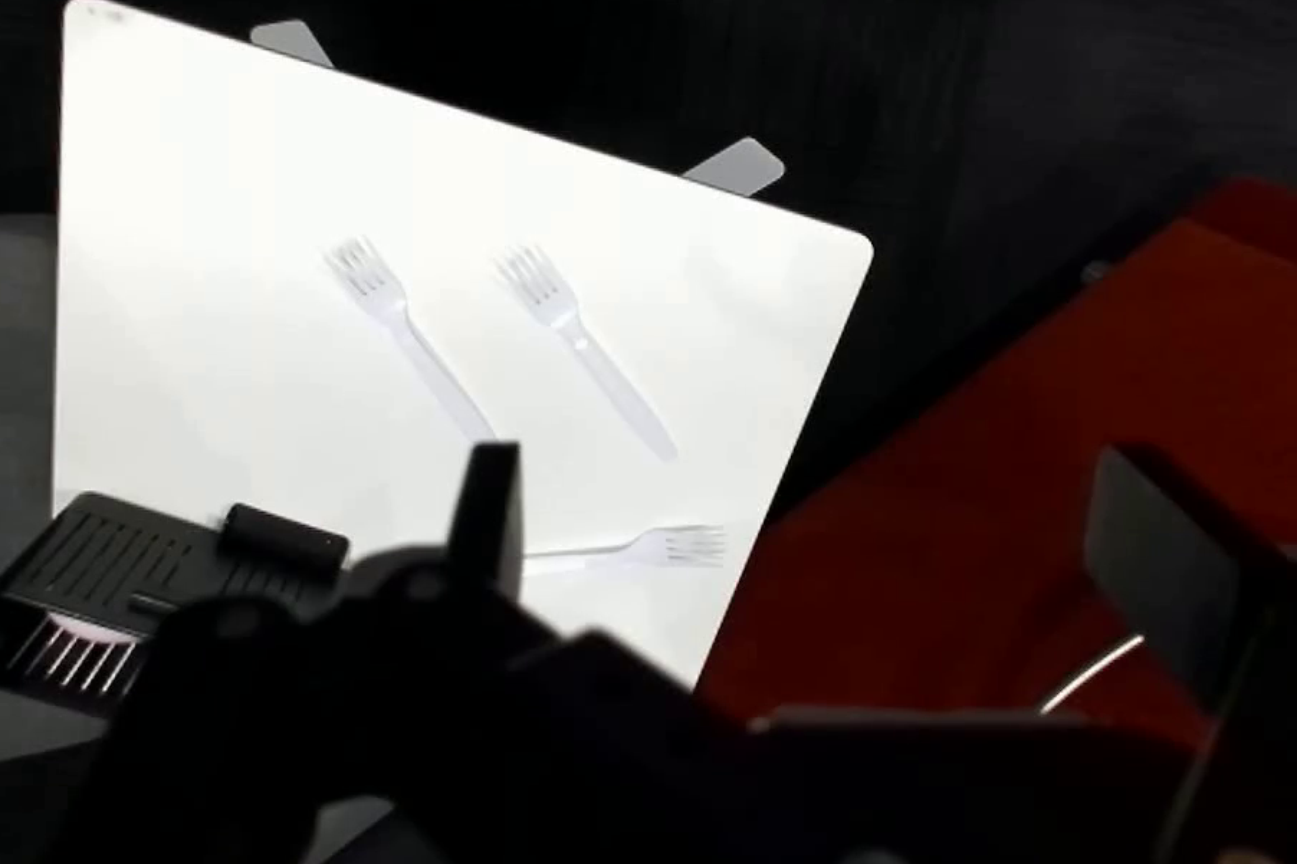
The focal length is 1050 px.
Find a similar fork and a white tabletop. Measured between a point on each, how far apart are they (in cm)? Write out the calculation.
Similar fork: at (620, 390), depth ≈ 62.7 cm
White tabletop: at (180, 276), depth ≈ 58.9 cm
Difference in the image plane ≈ 25.4 cm
Depth difference = 62.7 - 58.9 = 3.8 cm
Total distance = √(difference in the image plane² + depth difference²) = √(25.4² + 3.8²) = 25.7 cm
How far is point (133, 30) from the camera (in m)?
0.546
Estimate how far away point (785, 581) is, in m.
1.110
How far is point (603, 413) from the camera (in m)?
0.631
